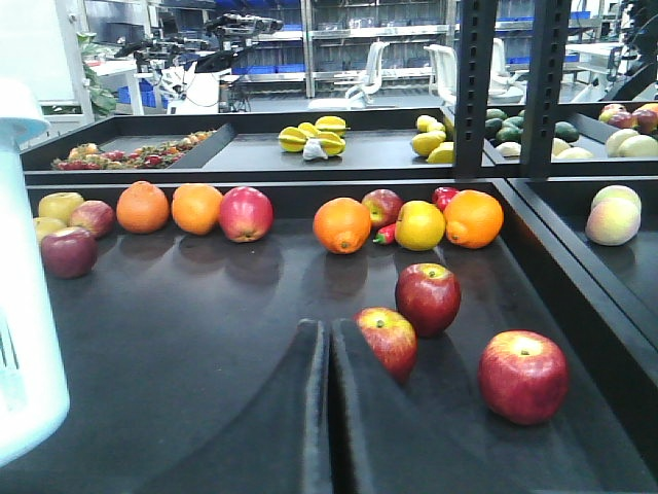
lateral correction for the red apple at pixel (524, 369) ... Right
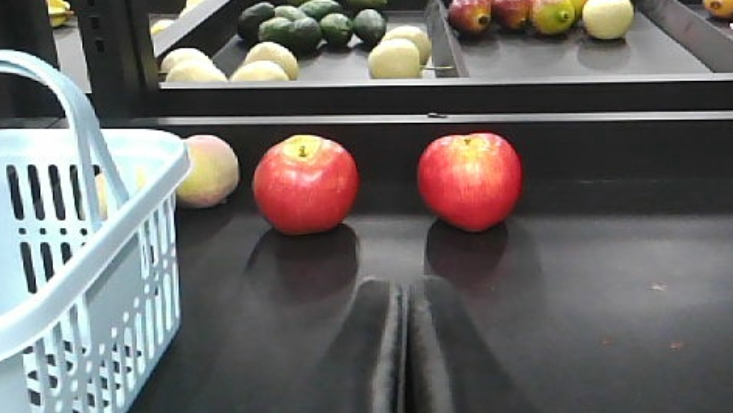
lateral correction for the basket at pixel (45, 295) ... Left
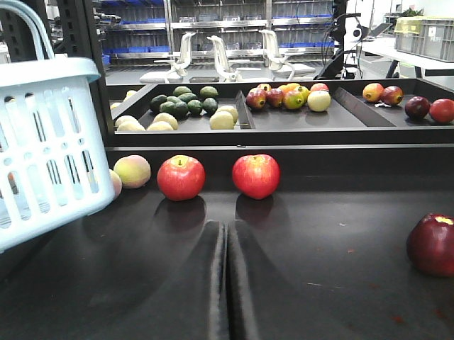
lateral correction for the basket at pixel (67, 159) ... Left
